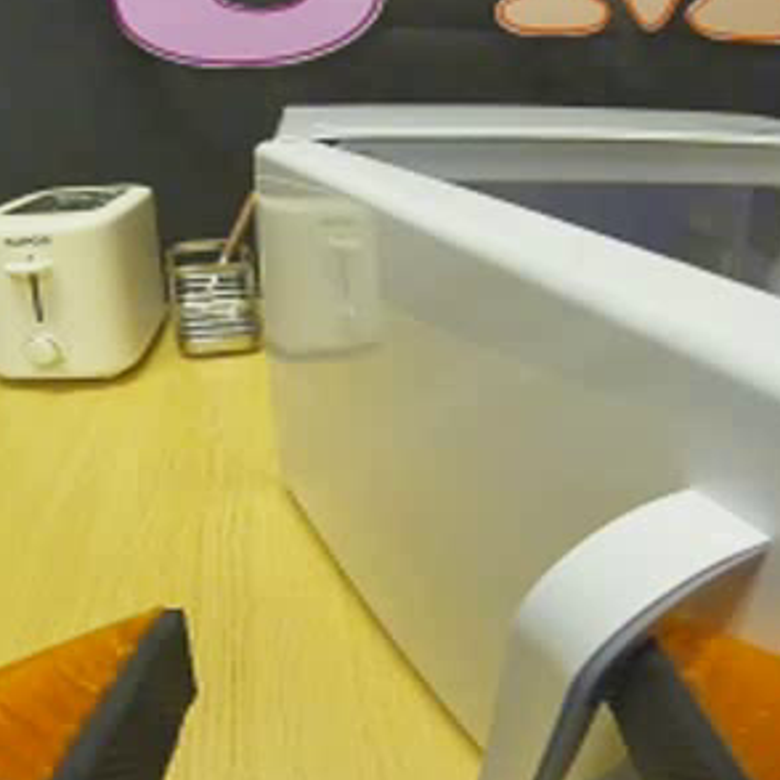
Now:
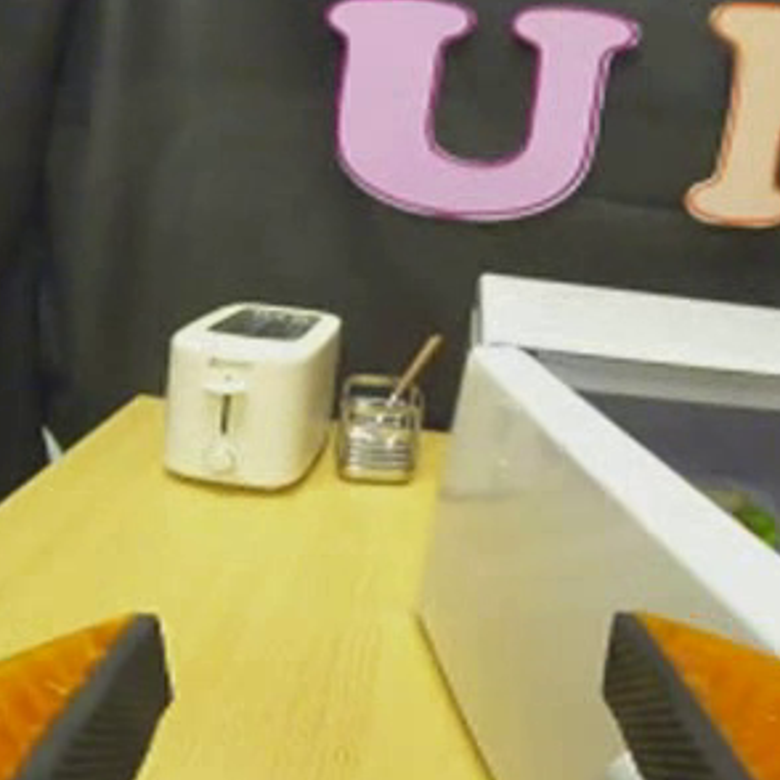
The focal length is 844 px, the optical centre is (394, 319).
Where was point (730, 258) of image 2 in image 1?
[554, 69]
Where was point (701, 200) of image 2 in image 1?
[512, 13]
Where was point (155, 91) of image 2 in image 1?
out of view
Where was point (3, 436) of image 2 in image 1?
out of view
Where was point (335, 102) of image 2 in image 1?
out of view
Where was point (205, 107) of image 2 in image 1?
out of view
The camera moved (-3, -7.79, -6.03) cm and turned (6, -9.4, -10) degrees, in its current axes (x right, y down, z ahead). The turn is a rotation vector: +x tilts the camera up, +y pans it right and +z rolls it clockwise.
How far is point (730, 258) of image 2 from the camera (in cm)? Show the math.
Match in image 1: (554, 69)
Lens distortion: too large to triangulate
Depth by eye ~ 86.5 cm
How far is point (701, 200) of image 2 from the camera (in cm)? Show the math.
Match in image 1: (512, 13)
Lens distortion: too large to triangulate
Depth by eye ~ 84.9 cm
